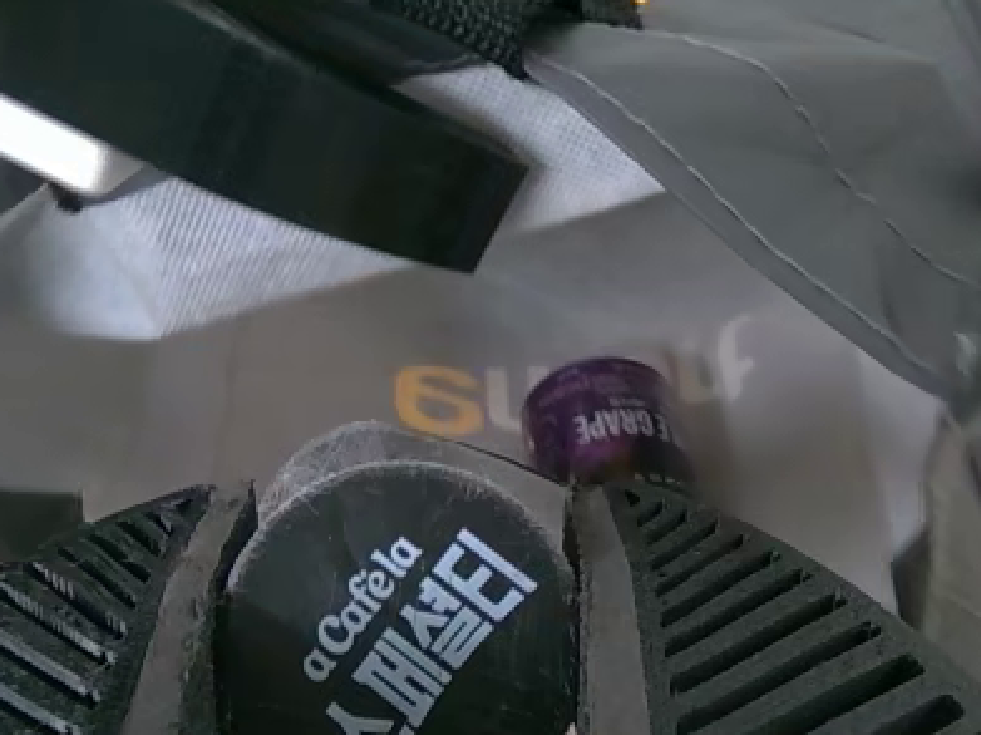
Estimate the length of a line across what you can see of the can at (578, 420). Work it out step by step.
Real size ≈ 5.0 cm
Edges: (522, 422), (668, 418)
Size in pixels = √((668 − 522)² + (422 − 418)²) = 146 px
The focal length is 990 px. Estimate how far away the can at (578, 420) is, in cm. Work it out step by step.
Distance = focal length × real size / size in pixels = 990 × 5.0 / 146 = 33.9 cm
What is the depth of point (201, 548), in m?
0.103
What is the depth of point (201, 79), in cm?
14.0
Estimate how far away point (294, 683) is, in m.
0.100
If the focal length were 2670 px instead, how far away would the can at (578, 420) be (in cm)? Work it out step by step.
Distance = focal length × real size / size in pixels = 2670 × 5.0 / 146 = 91.4 cm
